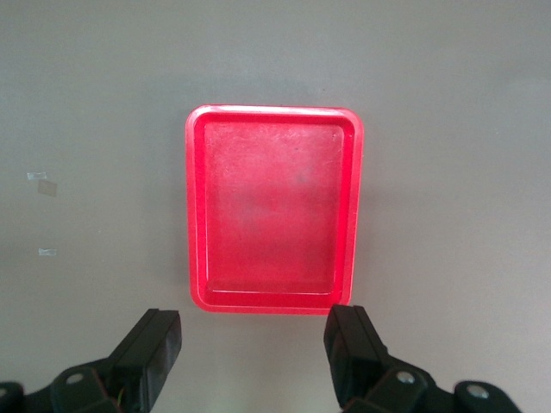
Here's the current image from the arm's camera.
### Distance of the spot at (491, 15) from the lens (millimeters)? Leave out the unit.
482

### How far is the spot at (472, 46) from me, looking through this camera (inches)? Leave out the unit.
19.3

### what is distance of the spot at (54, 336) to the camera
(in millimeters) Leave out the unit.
603

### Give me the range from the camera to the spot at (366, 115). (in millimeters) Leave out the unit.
514

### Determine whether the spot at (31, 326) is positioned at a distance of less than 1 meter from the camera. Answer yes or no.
Yes

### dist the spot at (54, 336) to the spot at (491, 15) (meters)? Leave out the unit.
0.893

